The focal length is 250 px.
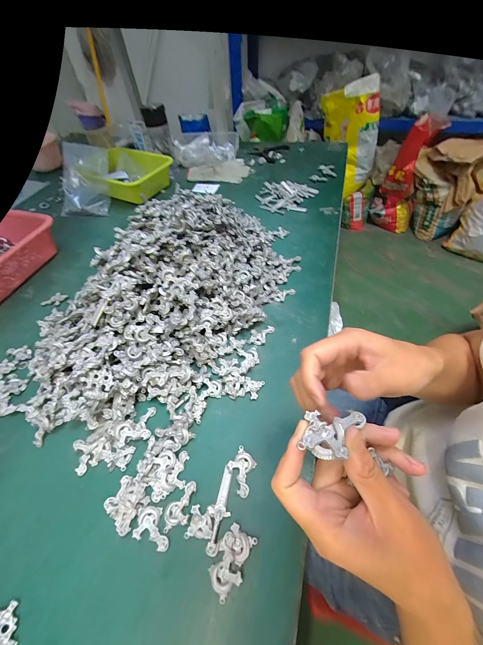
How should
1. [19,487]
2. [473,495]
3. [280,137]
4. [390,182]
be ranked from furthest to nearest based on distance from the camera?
[280,137] > [390,182] > [19,487] > [473,495]

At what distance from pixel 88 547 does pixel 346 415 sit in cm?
31.9

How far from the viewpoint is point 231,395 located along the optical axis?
362 millimetres

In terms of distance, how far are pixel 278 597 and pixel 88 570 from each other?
7.79 inches

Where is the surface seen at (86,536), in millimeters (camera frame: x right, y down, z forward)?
(-173, 238, 284)

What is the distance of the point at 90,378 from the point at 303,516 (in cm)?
29.9

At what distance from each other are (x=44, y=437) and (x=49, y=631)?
0.193 meters

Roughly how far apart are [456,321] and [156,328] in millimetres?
1651

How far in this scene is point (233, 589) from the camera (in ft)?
0.812

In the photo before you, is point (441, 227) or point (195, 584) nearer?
point (195, 584)

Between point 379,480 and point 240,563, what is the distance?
199 millimetres

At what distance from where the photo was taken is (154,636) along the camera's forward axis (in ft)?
0.776

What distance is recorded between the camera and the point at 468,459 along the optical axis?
0.210 m

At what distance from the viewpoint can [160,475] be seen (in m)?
0.303

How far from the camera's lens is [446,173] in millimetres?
1644

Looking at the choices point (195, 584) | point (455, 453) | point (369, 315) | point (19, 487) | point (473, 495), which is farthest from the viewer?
point (369, 315)

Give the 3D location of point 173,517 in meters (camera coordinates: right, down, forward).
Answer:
(-0.076, 0.215, 0.281)

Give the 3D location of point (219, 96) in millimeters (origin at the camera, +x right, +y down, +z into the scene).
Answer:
(-79, -803, 906)

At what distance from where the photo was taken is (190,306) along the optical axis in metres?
0.386

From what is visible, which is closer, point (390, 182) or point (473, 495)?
point (473, 495)

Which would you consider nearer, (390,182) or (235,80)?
(390,182)

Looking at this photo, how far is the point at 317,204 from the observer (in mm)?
672

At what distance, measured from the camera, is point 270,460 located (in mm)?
313
